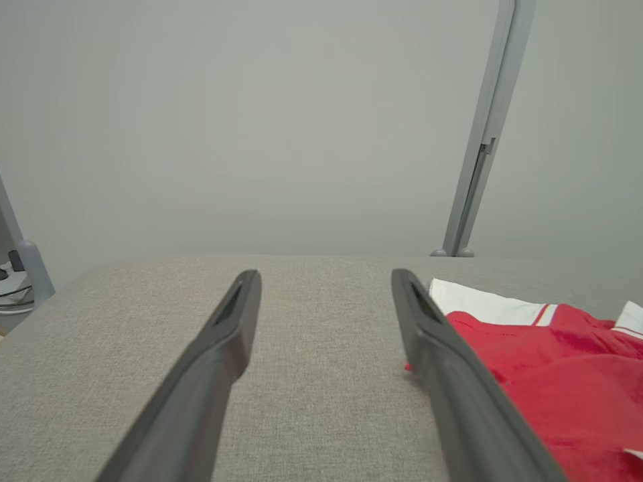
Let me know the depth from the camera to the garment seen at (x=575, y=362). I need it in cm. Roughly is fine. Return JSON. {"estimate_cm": 21}
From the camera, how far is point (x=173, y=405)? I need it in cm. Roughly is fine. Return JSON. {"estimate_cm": 6}
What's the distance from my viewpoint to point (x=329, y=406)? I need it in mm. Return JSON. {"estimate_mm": 238}
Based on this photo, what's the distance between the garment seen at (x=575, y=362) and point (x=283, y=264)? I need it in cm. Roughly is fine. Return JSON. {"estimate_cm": 33}
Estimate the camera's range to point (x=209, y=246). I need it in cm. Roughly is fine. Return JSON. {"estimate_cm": 77}
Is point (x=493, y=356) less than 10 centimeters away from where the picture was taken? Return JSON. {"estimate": false}
